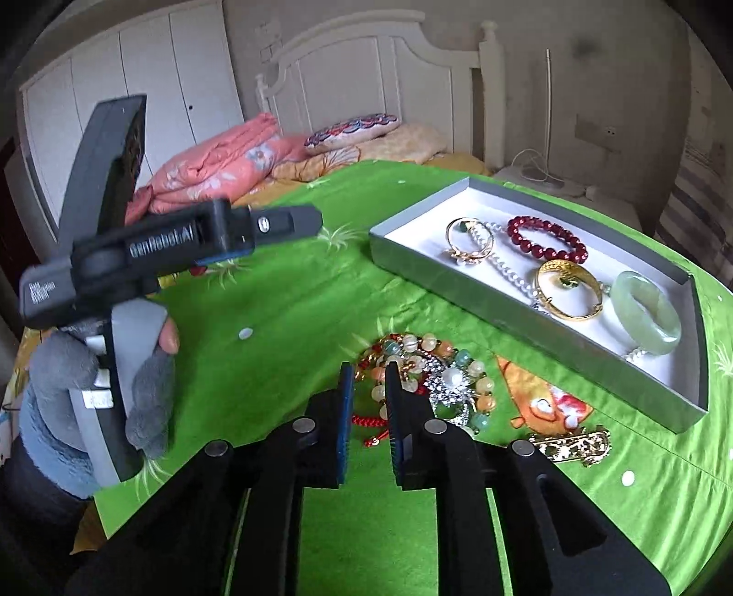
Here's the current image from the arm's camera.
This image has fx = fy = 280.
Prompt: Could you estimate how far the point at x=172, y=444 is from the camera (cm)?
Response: about 13.8 cm

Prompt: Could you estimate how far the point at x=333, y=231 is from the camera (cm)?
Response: about 29.6 cm

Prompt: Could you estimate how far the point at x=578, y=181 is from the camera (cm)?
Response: about 72.0 cm

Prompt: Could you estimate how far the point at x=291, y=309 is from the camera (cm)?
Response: about 21.6 cm

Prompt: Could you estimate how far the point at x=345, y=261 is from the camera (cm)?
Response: about 25.2 cm

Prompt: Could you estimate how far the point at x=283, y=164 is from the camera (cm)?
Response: about 100.5 cm

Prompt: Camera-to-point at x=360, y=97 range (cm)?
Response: about 105.1 cm

